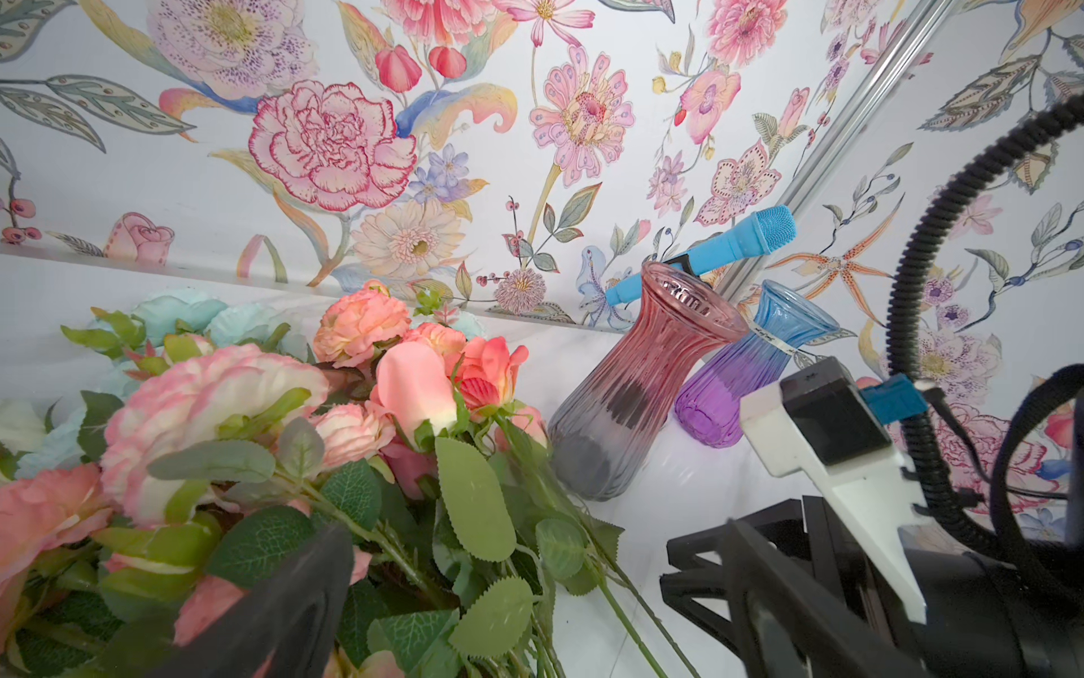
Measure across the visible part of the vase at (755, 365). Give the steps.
Actual size ~ 22.8 cm
Endpoints: (698, 441), (806, 299)
Apparent size = sqrt((806 - 698)**2 + (441 - 299)**2) = 178 px
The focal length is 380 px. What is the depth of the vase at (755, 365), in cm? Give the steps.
Depth = focal length * actual size / apparent size = 380 * 22.8 / 178 = 48.7 cm
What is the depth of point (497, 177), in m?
0.501
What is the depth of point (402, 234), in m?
0.498
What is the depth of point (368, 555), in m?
0.173
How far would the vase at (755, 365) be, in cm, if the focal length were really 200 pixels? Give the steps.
Depth = focal length * actual size / apparent size = 200 * 22.8 / 178 = 25.6 cm
